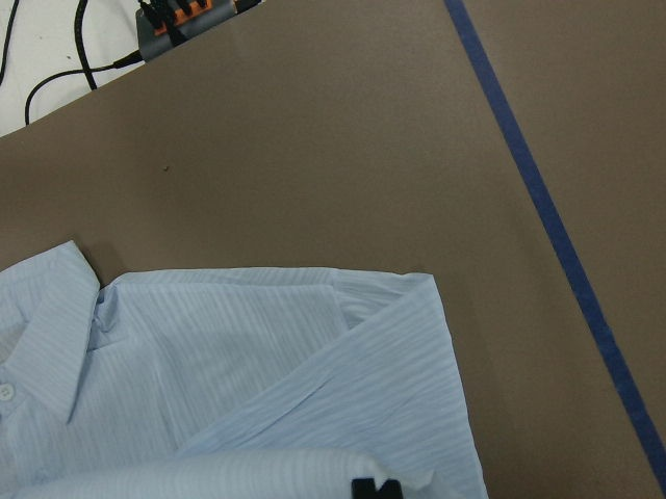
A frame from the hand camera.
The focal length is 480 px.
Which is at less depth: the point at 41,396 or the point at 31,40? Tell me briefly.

The point at 41,396 is closest.

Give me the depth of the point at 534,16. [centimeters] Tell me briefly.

I'd estimate 28.8 centimeters.

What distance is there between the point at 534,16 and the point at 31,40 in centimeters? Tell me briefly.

I'd say 48.9 centimeters.

